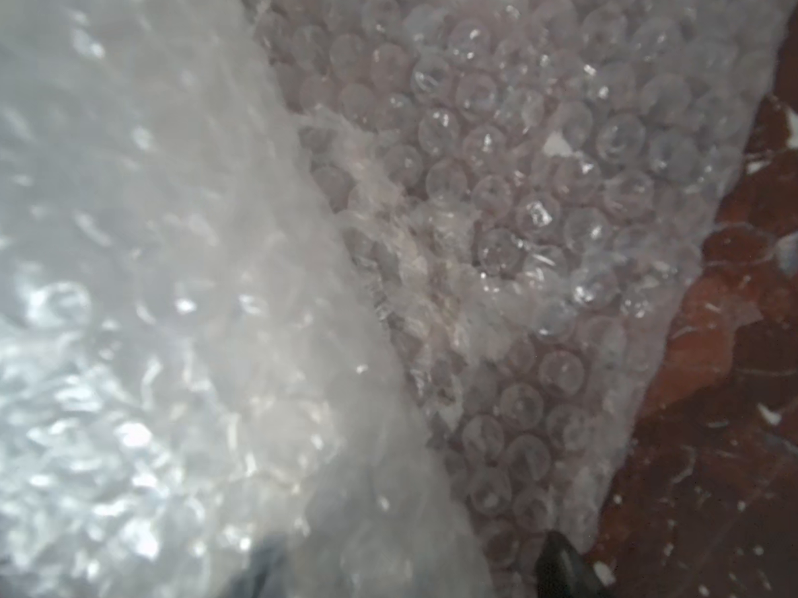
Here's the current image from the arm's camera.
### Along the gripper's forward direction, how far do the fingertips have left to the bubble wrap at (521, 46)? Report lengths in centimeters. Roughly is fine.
Estimated 5 centimeters.

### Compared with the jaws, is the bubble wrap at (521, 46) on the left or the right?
For the bubble wrap at (521, 46), it's right.

